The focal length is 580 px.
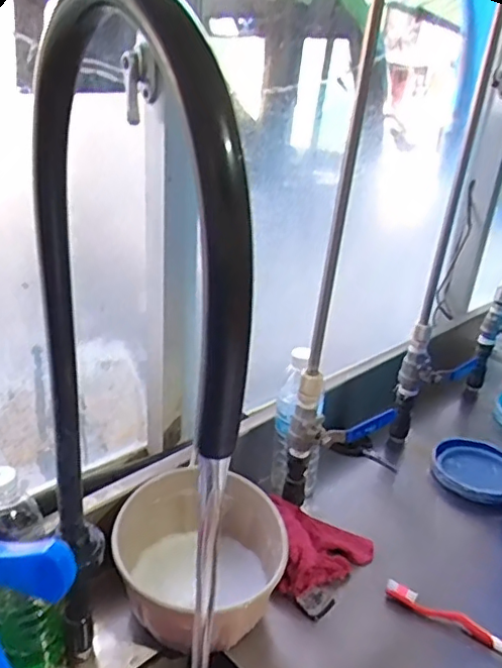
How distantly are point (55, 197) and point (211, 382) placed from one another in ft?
0.604

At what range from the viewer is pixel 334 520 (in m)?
0.751

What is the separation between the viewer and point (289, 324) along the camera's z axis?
0.900 m

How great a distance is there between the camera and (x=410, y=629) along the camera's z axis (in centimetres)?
62.1

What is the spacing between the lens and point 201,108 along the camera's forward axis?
21.5cm

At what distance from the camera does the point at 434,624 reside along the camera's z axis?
24.39 inches

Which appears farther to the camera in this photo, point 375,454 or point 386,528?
point 375,454

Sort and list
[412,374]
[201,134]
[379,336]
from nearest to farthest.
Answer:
[201,134], [412,374], [379,336]

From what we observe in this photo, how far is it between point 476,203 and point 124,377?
771 millimetres

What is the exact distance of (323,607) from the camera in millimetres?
624

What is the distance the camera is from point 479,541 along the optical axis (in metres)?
0.745

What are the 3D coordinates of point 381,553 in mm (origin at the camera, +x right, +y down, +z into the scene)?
(157, 266, 708)

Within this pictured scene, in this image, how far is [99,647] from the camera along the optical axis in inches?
22.34

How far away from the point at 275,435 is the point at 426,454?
0.830 feet

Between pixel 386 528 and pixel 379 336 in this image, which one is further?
pixel 379 336

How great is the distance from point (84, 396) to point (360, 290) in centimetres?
61.0

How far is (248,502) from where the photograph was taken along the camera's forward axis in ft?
2.085

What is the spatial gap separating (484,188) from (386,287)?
246 millimetres

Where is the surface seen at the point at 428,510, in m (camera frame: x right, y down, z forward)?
(0.238, 0.237, 0.791)

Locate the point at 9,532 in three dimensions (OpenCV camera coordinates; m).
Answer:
(-0.204, 0.168, 0.480)

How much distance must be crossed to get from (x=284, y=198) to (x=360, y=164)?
0.798 feet

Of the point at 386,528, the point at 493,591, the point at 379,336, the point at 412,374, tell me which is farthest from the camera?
the point at 379,336

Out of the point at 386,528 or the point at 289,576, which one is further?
the point at 386,528
